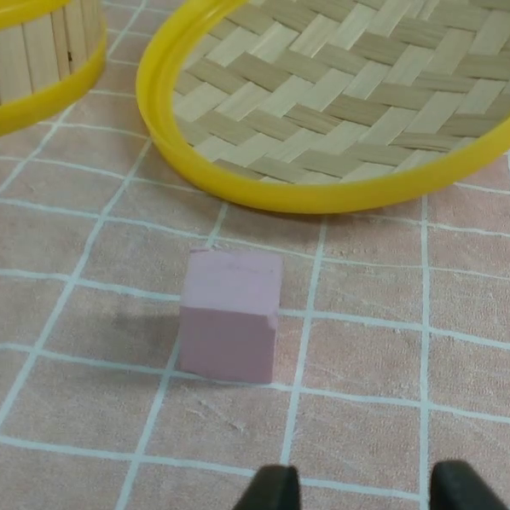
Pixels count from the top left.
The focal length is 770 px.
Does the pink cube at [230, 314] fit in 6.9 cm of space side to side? yes
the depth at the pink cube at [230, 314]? around 26.5 cm
